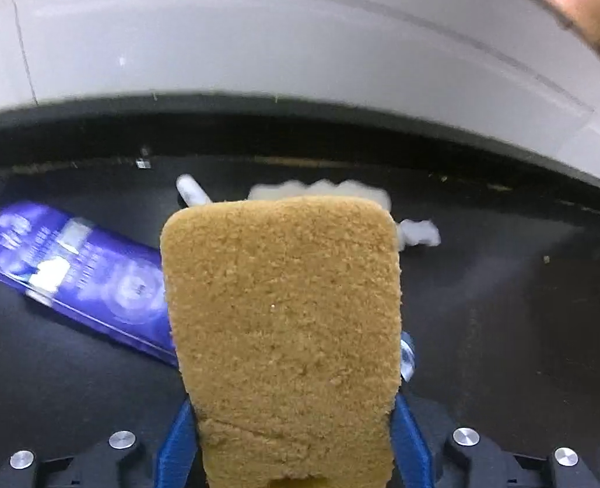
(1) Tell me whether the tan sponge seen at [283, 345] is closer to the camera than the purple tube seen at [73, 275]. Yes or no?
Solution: Yes
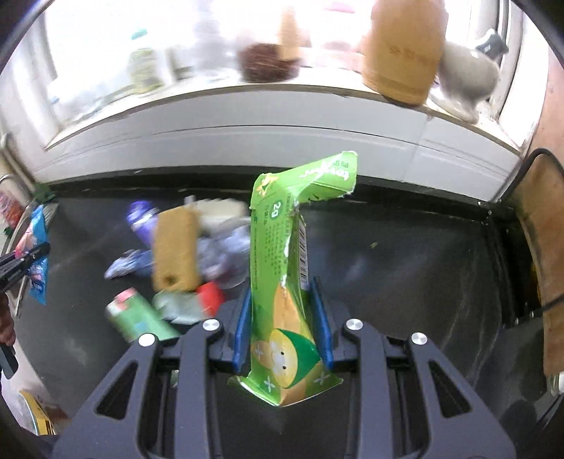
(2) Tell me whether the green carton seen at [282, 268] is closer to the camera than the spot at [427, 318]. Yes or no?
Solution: Yes
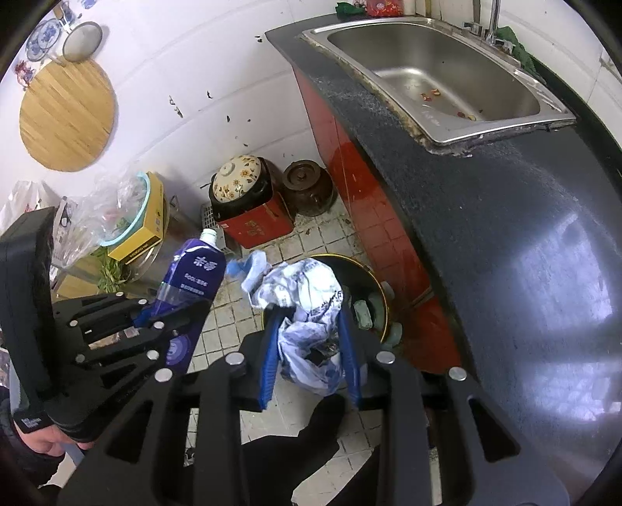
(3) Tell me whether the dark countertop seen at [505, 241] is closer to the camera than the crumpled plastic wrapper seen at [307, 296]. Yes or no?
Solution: No
